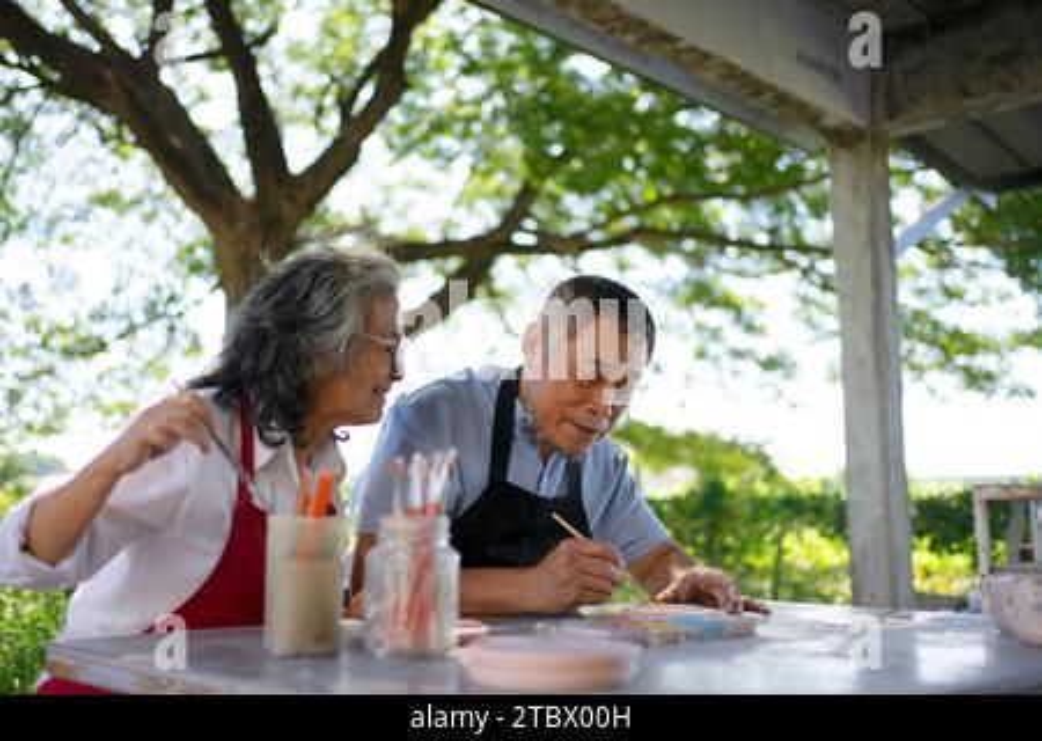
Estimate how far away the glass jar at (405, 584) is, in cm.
145.6
